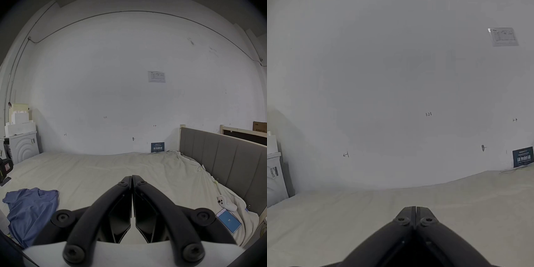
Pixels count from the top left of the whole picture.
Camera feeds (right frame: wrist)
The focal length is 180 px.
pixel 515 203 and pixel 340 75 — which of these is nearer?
pixel 515 203

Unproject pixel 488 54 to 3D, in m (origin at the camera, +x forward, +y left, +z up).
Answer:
(1.091, -0.629, 0.575)

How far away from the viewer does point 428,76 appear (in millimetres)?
1172

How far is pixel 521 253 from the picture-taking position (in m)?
0.330

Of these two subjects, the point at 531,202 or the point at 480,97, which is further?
the point at 480,97

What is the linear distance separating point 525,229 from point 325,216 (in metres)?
0.871

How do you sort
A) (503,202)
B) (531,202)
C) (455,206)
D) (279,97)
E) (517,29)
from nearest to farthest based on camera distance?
(531,202), (503,202), (455,206), (517,29), (279,97)

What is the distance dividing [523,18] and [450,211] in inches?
60.65

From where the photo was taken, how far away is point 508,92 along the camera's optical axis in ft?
3.549

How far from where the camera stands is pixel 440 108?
116.7cm

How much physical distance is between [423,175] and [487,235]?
2.447 feet

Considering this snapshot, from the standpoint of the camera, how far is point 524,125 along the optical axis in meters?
1.068

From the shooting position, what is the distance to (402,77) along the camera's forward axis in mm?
1201

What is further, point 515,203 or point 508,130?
point 508,130

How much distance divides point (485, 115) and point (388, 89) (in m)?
0.699

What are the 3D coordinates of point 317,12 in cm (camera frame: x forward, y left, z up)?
(130.9, 80.9, 112.3)

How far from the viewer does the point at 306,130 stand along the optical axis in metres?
1.351

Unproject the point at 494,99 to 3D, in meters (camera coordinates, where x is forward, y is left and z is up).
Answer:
(1.102, -0.650, 0.237)

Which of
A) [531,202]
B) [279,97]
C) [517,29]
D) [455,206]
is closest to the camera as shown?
[531,202]

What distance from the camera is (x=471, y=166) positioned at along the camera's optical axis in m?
1.143

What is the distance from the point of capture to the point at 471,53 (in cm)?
111.3

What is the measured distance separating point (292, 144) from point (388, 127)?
2.937ft

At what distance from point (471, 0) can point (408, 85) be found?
0.893 m
